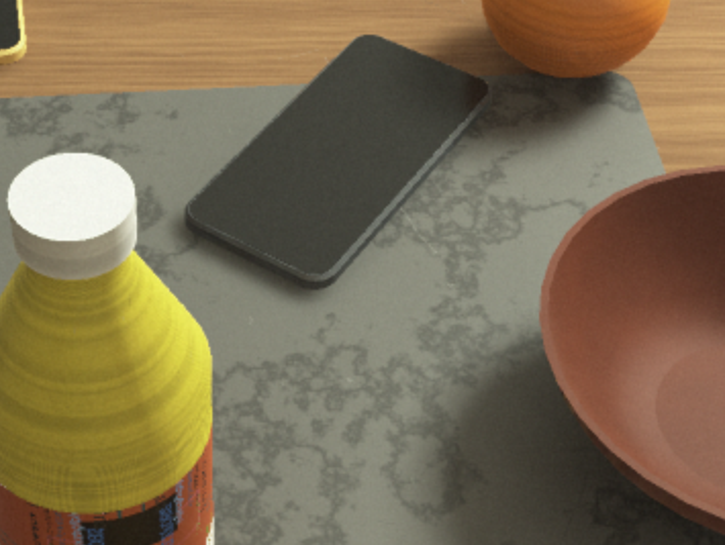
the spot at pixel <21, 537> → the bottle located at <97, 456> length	0.050 meters
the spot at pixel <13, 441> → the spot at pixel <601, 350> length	0.275 meters
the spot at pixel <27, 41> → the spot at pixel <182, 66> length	0.075 meters
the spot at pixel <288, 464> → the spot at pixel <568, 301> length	0.119 meters
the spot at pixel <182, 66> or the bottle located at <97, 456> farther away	the spot at pixel <182, 66>
